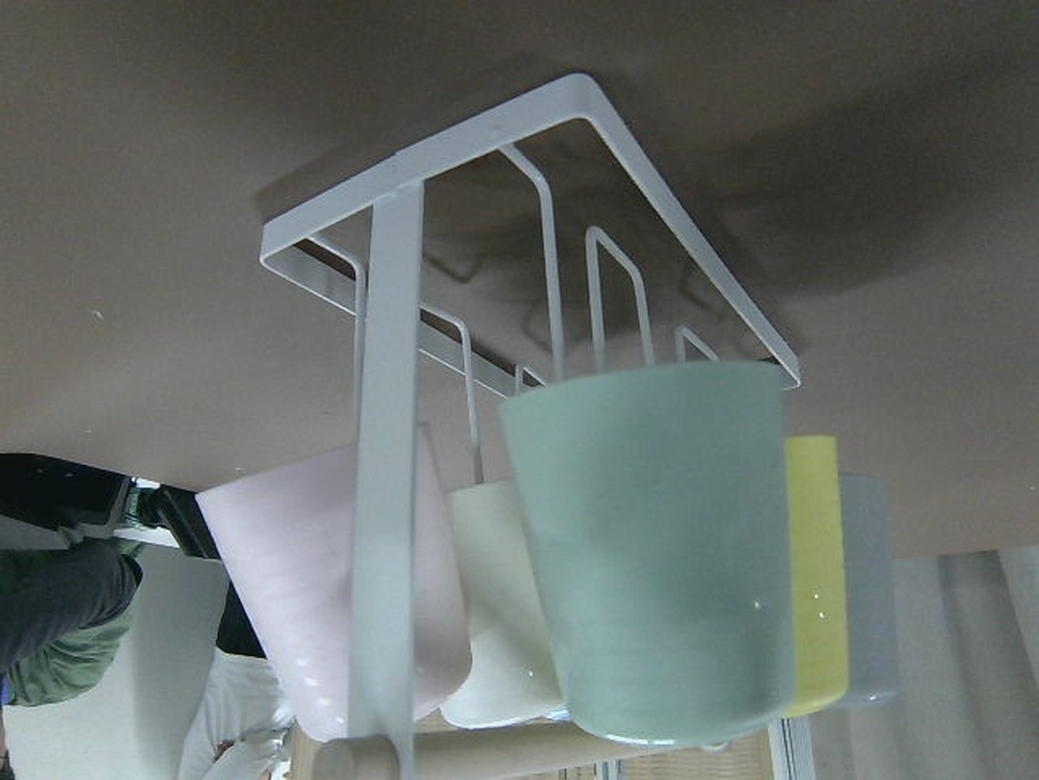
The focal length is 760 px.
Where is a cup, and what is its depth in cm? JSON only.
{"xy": [651, 472], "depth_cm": 16.7}
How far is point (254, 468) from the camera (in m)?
0.538
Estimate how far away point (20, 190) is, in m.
0.249
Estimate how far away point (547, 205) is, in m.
0.228
